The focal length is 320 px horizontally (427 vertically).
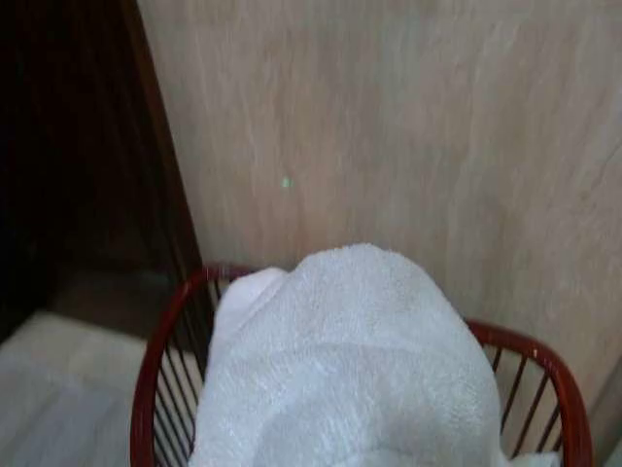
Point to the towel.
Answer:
(350, 371)

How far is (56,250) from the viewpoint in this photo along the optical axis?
796mm
